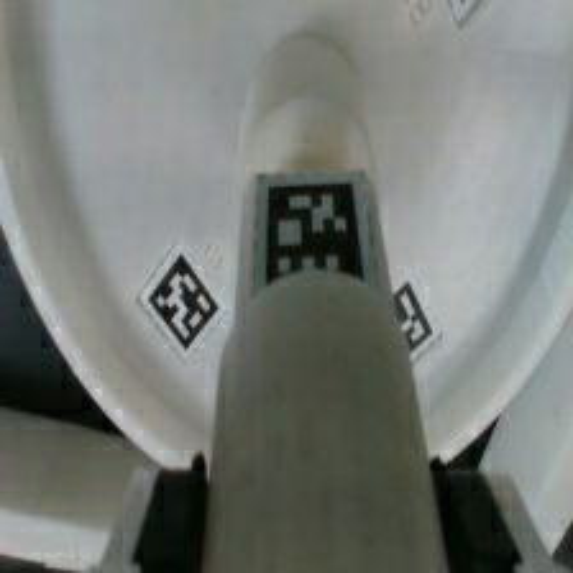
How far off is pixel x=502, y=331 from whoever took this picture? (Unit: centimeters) The depth of pixel x=502, y=331 is 16.7 centimeters.
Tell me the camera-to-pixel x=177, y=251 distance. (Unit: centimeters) Looking through the camera, pixel x=177, y=251 is about 15.3 centimeters away.
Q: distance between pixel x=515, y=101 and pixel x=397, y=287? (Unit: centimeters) Between pixel x=515, y=101 and pixel x=397, y=287, the distance is 5.5 centimeters.
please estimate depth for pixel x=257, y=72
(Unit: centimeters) Pixel x=257, y=72 has a depth from the camera of 13.1 centimeters.
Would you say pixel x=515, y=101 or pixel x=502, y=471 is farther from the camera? For pixel x=515, y=101 versus pixel x=502, y=471, the deeper object is pixel x=502, y=471.
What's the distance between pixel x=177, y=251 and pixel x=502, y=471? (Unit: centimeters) As the crow flies, pixel x=177, y=251 to pixel x=502, y=471 is 15.5 centimeters.
